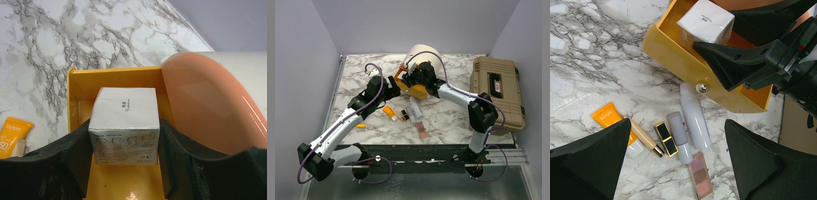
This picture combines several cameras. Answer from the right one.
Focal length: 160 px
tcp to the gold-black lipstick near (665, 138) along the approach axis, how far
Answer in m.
0.084 metres
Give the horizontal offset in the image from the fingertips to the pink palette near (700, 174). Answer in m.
Right: 0.045 metres
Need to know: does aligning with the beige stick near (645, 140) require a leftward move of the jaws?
Yes
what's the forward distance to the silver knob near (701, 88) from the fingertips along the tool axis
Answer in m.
0.102 metres
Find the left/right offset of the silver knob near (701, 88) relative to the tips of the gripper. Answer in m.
Right: 0.034 metres
